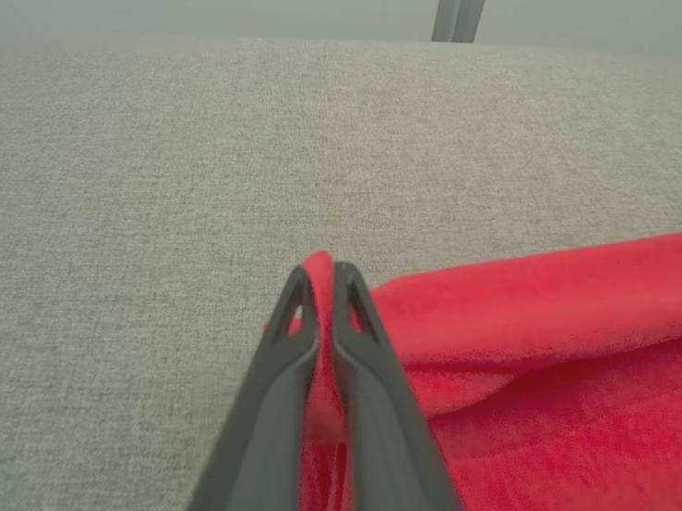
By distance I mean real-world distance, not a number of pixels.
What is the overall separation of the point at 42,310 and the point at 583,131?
28.1cm

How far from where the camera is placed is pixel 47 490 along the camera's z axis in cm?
12.0

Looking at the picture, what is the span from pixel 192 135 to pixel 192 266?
9.2 centimetres

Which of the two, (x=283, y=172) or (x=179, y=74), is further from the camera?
(x=179, y=74)

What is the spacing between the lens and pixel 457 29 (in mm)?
667

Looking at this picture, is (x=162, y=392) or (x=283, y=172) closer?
(x=162, y=392)

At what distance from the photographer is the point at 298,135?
238 millimetres

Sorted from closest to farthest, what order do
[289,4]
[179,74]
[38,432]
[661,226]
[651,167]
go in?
[38,432] → [661,226] → [651,167] → [179,74] → [289,4]

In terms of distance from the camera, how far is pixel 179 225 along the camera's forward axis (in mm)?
187

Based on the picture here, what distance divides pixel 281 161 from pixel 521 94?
16.8cm

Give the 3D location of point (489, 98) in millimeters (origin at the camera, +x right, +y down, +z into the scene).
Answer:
(92, -98, 284)

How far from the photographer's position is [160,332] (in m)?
0.154

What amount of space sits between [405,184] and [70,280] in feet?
0.489

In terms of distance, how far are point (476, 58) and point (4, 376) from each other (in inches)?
13.52

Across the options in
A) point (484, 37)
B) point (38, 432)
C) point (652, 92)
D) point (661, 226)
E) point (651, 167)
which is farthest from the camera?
point (484, 37)

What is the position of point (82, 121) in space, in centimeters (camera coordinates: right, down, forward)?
(-14.2, -7.5, 23.8)

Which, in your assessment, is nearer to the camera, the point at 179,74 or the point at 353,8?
the point at 179,74

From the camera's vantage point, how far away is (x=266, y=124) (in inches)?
9.62

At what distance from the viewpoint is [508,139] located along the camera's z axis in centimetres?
24.8

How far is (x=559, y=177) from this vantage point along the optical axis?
0.748ft

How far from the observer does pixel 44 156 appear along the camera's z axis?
0.704 ft

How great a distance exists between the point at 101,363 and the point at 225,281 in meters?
0.051

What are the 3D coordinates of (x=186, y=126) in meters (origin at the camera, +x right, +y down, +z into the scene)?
(-0.083, -0.070, 0.239)
